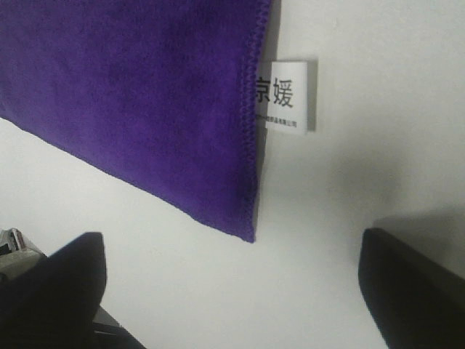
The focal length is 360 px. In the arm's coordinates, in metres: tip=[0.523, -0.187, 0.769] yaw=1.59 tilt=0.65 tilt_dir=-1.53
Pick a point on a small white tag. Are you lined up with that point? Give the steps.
Small white tag: at (285, 95)
Where the gripper would land if lowered straight down: (275, 221)
Error right in the image ≈ 0.001 m
Error up in the image ≈ 0.049 m
Image right, in the arm's axes = (cos(yaw), sin(yaw)) = (cos(1.59), sin(1.59)) = (-0.019, 1.000)
Image up, in the arm's axes = (-sin(yaw), cos(yaw)) = (-1.000, -0.019)
Move = error right * image right + error up * image up = 0.001 * (-0.019, 1.000) + 0.049 * (-1.000, -0.019) = (-0.049, 0.000) m
Goal = tip + move = (0.523, -0.187) + (-0.049, 0.000) = (0.474, -0.187) m
Distance to move = sqrt((-0.049)^2 + 0.000^2) = 0.049 m
Lined up (within 0.02 m)? 0.049 >= 0.02, so no
